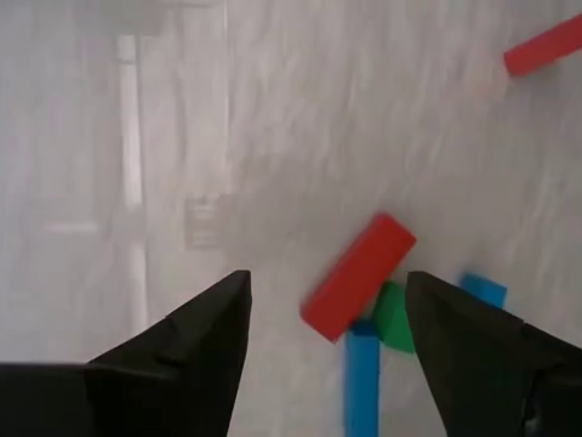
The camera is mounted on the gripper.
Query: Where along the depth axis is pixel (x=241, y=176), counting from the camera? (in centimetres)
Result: 22.2cm
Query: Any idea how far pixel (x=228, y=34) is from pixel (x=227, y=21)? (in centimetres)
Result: 0.7cm
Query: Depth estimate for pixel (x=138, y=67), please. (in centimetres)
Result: 21.2cm
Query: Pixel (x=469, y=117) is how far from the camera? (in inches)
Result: 9.0in
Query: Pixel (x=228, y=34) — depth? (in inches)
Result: 8.4in
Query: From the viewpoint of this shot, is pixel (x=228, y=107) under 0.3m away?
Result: Yes
